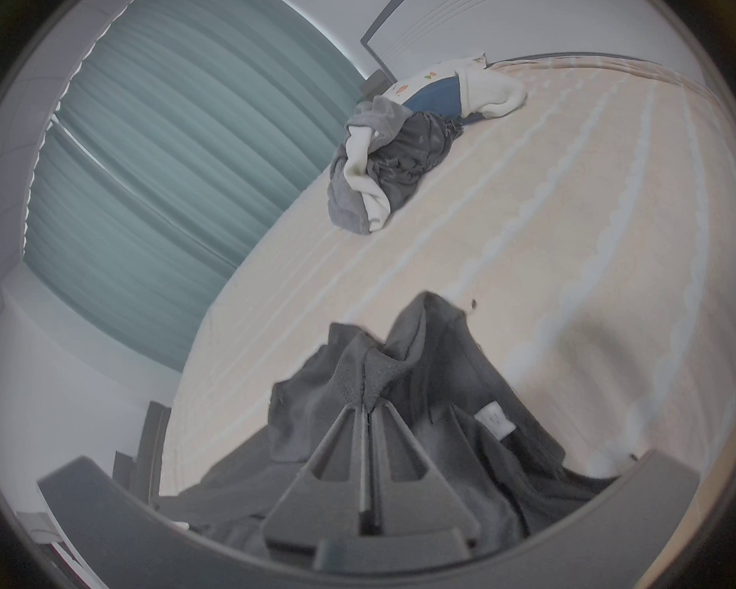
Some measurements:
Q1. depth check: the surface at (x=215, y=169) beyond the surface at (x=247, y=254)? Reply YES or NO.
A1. NO

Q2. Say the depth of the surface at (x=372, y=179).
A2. Somewhere near 278 mm.

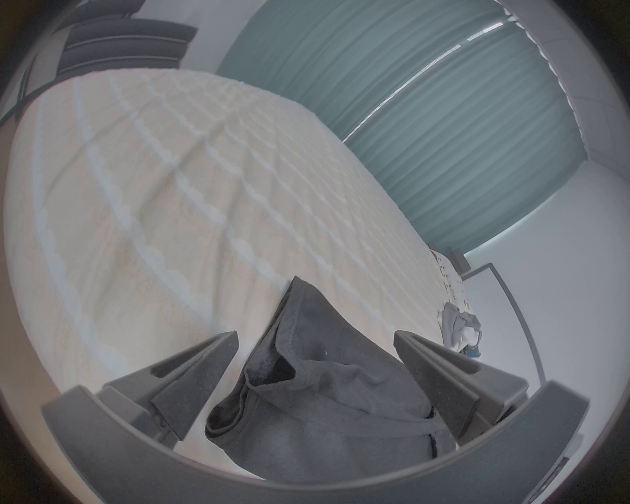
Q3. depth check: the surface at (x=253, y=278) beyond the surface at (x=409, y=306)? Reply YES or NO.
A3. NO

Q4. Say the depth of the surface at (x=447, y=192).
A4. Somewhere near 1265 mm.

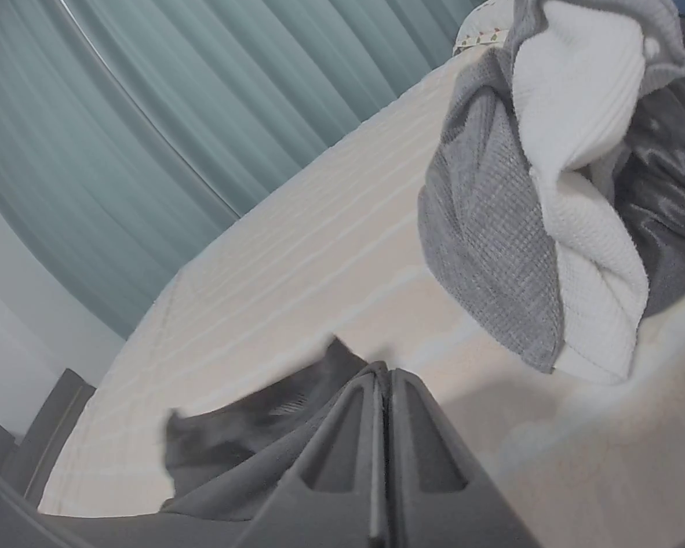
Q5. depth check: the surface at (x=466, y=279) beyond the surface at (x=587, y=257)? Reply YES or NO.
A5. YES

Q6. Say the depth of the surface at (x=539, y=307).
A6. Somewhere near 107 mm.

